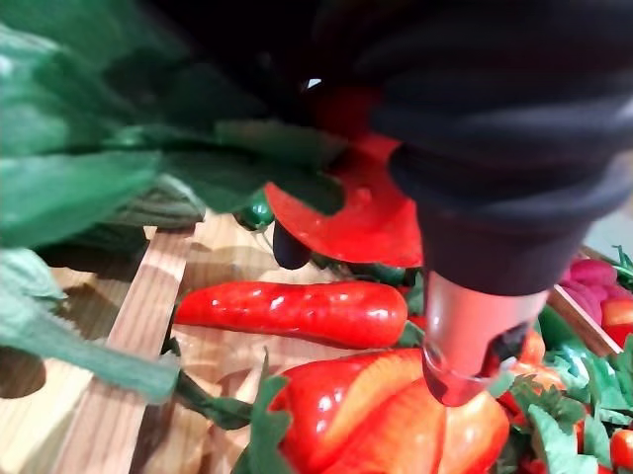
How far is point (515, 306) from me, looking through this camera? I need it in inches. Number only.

2.7

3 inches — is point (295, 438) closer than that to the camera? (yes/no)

No.

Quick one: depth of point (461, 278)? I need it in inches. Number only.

2.6

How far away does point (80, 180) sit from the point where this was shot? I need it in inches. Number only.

2.9

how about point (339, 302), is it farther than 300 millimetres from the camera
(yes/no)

No.

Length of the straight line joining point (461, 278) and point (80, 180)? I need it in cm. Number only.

9.4

